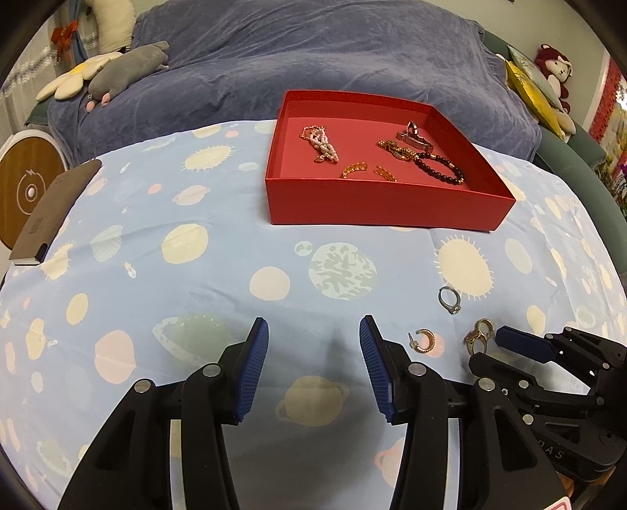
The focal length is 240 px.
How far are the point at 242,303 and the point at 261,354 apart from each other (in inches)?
2.56

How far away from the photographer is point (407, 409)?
2.49 inches

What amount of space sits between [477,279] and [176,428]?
265 mm

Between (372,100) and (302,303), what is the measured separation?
32.9 centimetres

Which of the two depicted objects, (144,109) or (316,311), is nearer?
(316,311)

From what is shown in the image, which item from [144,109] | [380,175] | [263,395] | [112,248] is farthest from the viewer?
[144,109]

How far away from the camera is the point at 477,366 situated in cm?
12.7

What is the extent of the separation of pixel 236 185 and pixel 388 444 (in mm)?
259

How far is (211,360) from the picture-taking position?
139 millimetres

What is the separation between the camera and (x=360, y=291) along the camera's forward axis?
0.175 meters

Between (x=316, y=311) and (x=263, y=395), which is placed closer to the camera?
(x=263, y=395)

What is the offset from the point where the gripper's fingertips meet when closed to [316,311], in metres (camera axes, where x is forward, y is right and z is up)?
(0.034, 0.002, 0.002)

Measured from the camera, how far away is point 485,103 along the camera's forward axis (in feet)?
2.078

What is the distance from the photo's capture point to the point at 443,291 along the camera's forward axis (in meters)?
0.178

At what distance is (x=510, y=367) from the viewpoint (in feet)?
0.338

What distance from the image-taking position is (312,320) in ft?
0.527

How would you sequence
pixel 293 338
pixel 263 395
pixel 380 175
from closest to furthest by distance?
pixel 263 395 < pixel 293 338 < pixel 380 175

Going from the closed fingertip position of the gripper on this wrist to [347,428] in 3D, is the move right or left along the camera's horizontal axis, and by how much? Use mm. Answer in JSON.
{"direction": "right", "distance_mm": 20}

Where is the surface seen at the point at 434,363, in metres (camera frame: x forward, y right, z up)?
(0.145, 0.083, -0.070)

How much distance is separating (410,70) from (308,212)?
3.099ft

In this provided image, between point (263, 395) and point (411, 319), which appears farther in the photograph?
point (411, 319)

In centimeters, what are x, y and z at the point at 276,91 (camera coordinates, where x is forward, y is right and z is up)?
(60.3, -11.8, 52.8)

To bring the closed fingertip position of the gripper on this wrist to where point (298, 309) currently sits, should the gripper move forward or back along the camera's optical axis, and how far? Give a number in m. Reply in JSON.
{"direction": "forward", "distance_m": 0.034}

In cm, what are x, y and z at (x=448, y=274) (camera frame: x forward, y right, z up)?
(18.7, 11.6, -0.9)

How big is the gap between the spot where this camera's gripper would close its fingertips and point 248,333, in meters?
0.050

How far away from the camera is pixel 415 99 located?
0.631 m

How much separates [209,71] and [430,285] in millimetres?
914
